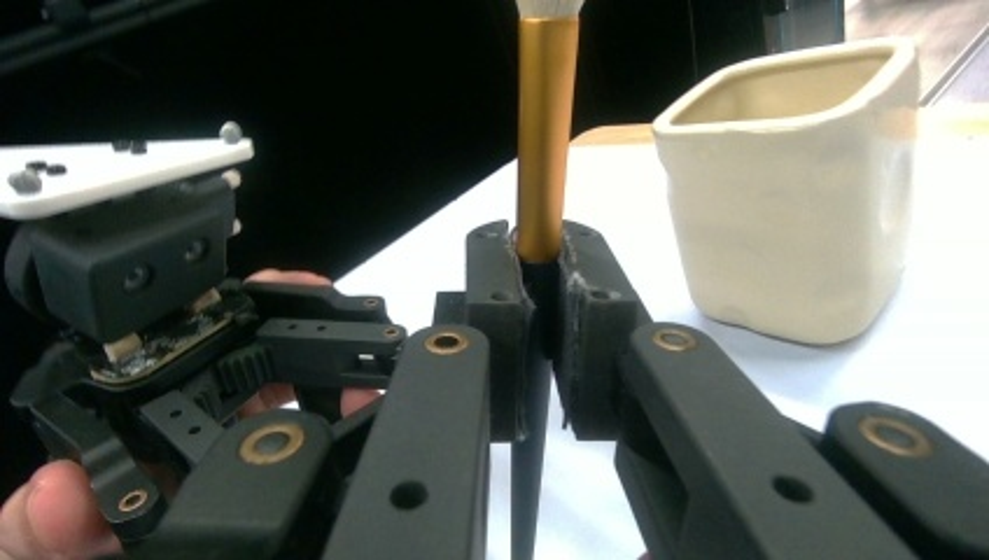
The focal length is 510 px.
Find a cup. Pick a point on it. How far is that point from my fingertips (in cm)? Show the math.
Where the fingertips would meet: pixel (533, 309), depth ≈ 11.2 cm
Cup: pixel (791, 199), depth ≈ 18.6 cm
Ahead = object depth − fingertip depth = 18.6 − 11.2 = 7.4 cm
Right of the fingertips ≈ 10.1 cm
Down from the fingertips ≈ -3.6 cm
Distance = √(ahead² + right² + down²) = √(7.4² + 10.1² + (-3.6)²) = 13.0 cm
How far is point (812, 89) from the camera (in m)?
0.229
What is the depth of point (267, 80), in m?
0.876
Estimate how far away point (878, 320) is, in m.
0.226
